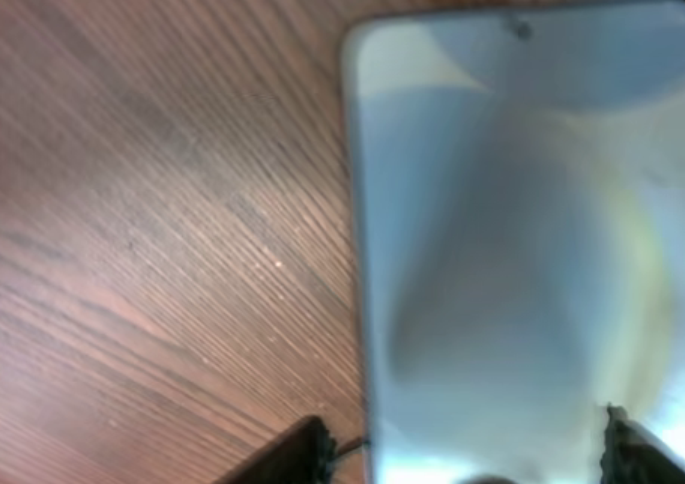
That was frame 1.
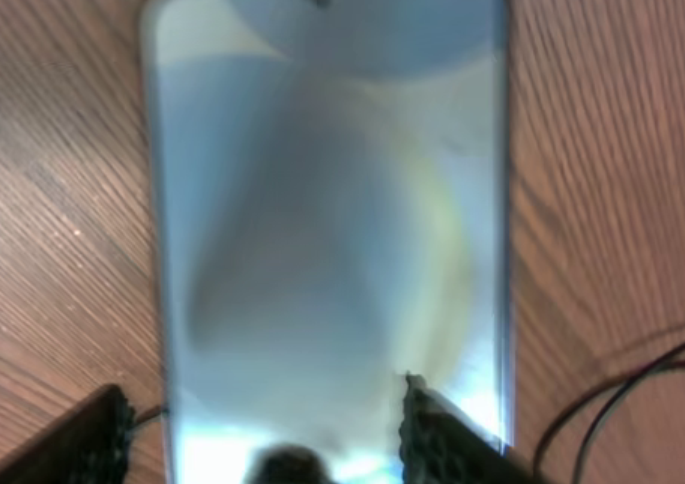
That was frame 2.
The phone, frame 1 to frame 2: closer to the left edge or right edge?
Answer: left edge
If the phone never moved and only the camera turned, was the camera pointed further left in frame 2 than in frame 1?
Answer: no
